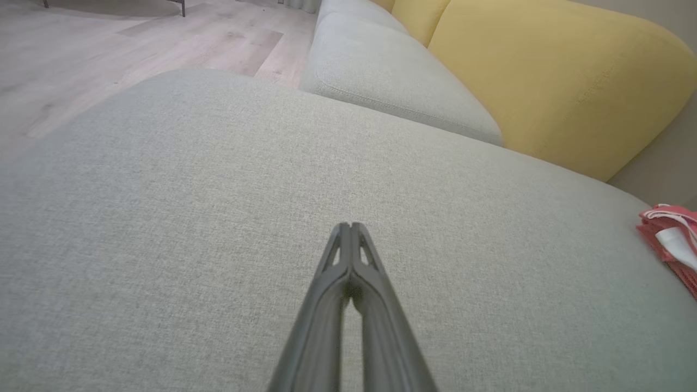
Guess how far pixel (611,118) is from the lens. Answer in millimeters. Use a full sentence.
Measured from the camera, pixel (611,118) is 600 mm away.

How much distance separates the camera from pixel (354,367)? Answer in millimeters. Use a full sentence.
Seen from the camera, pixel (354,367) lies at a depth of 170 mm.

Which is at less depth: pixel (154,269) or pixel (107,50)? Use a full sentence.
Weighing pixel (154,269) against pixel (107,50) for camera distance, the nearer is pixel (154,269).

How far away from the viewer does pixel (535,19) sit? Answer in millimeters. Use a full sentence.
The distance from the camera to pixel (535,19) is 759 mm.

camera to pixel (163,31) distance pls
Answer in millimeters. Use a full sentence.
The camera is separated from pixel (163,31) by 1434 mm.

